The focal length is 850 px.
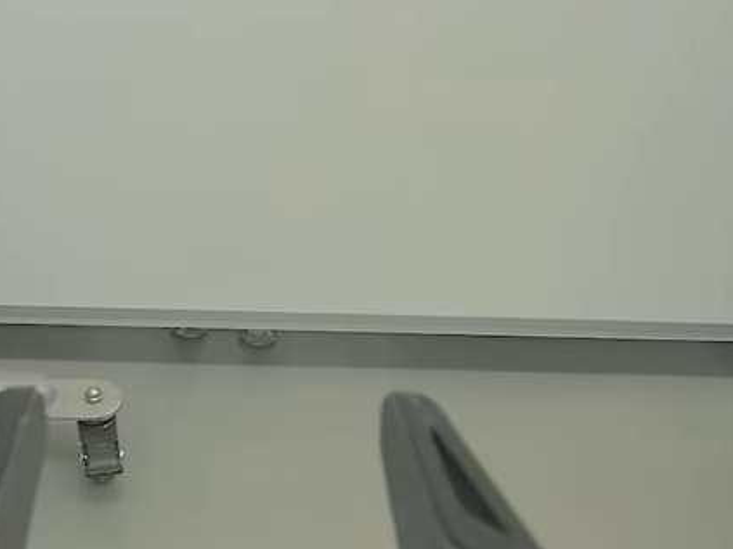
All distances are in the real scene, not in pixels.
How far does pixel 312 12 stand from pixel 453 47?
0.109 meters

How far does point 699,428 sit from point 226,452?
1.459 feet

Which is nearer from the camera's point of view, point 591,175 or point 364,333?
point 591,175

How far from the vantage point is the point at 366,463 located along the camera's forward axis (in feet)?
2.446

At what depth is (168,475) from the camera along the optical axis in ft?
2.300

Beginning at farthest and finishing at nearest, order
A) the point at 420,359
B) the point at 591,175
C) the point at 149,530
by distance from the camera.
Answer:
the point at 420,359 → the point at 591,175 → the point at 149,530

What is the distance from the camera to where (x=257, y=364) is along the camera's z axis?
2.747 ft

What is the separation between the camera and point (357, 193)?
72.7 centimetres

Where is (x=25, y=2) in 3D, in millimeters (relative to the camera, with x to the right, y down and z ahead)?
(-242, -198, 593)

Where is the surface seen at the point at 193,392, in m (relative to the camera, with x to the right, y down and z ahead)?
(-0.163, 0.111, 0.790)

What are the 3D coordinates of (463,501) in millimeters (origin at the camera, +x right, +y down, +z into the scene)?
(11, 25, 95)

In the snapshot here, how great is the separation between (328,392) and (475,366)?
0.157m

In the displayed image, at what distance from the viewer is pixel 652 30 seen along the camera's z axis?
694 millimetres

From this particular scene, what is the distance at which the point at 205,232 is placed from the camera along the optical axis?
72.5 cm

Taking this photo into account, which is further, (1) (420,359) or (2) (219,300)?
(1) (420,359)

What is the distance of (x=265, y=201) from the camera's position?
71.8 cm

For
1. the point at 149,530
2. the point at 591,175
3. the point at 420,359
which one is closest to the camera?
the point at 149,530

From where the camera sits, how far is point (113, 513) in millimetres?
657

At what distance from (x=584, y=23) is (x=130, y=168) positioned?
35.6 centimetres

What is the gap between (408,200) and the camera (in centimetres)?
73.9

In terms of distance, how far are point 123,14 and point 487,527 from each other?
0.595 meters

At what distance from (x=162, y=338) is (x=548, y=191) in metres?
0.387
